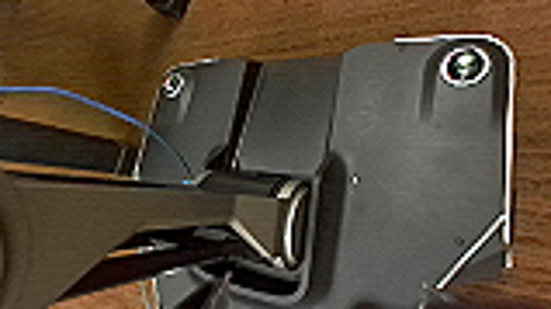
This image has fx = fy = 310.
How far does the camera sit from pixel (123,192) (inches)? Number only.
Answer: 8.5
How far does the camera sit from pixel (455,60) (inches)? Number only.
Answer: 16.8
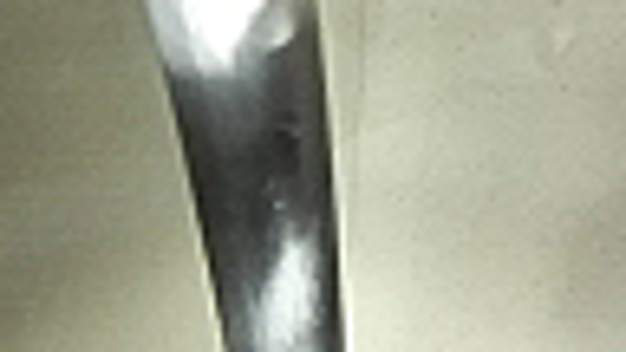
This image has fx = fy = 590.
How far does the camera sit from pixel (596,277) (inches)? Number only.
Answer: 30.9
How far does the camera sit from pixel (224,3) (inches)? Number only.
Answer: 4.5
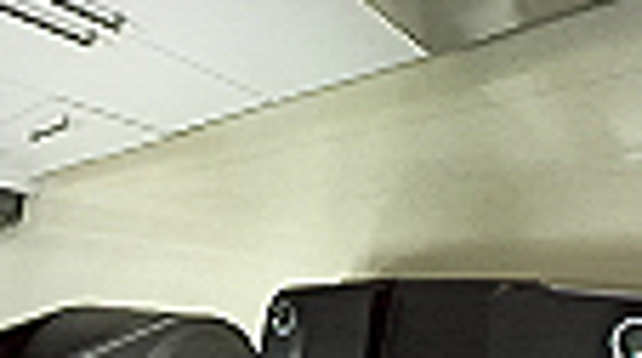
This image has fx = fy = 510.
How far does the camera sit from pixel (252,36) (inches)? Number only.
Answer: 40.4
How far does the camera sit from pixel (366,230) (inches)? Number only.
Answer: 46.1
